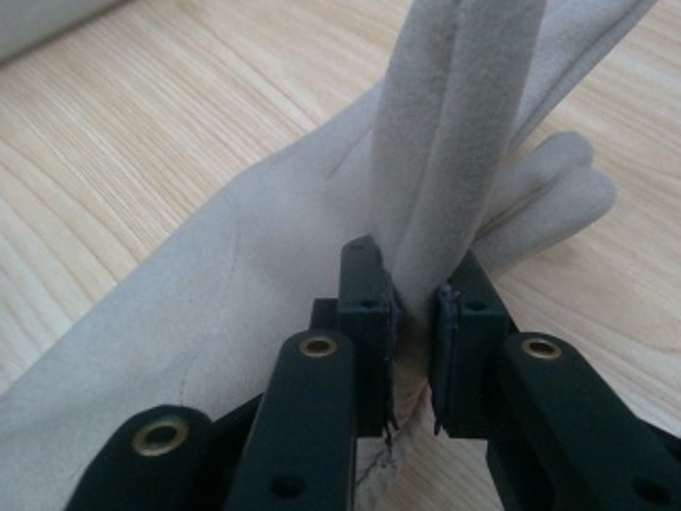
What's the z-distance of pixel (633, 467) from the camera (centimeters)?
Its depth is about 4.8 cm.

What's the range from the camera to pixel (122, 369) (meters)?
Roughly 0.118 m.

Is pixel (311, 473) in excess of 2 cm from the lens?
yes

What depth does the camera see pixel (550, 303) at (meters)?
Approximately 0.140 m.

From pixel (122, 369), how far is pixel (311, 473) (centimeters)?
Looks like 8.6 cm.

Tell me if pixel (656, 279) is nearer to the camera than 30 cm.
yes

